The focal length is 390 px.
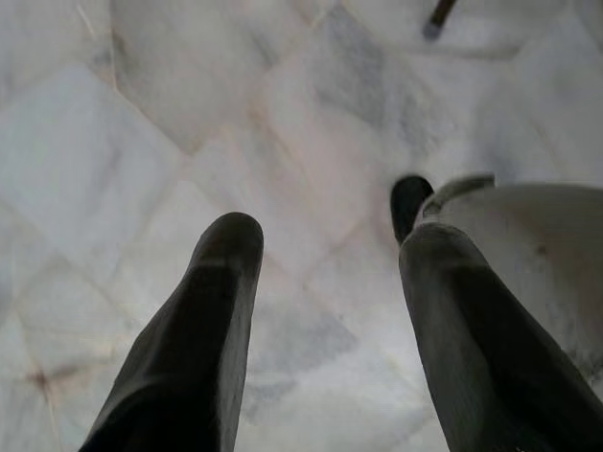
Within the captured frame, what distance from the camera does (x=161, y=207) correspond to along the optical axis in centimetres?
65.0

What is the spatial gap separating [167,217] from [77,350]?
0.31m

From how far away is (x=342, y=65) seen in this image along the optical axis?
595 millimetres

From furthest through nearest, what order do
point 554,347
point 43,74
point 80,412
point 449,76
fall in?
point 80,412 > point 43,74 > point 449,76 > point 554,347

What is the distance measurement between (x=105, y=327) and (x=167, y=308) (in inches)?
28.44

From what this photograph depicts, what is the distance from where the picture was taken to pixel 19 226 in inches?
26.91

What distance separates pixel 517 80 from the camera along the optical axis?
0.58m

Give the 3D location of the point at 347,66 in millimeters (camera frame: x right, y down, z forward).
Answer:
(70, -245, 595)

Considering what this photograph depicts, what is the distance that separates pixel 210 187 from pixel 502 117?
46.8cm

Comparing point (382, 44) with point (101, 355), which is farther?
point (101, 355)

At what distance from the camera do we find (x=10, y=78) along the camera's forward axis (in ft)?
2.14

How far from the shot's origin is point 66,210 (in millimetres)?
670

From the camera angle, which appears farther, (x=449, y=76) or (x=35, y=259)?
(x=35, y=259)

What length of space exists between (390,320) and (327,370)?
13.6 cm

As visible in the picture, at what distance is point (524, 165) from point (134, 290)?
66.8 cm

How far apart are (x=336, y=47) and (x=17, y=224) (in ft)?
2.05

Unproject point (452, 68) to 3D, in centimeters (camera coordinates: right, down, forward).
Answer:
(22.6, -23.7, 58.1)

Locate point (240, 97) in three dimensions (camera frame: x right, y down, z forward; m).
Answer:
(-0.098, -0.205, 0.615)

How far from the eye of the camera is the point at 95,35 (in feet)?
2.06

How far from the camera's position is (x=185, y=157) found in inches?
25.01

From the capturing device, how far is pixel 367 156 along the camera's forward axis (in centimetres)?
60.8

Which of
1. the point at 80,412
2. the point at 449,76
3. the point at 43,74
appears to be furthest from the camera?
the point at 80,412

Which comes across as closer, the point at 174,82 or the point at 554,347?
the point at 554,347
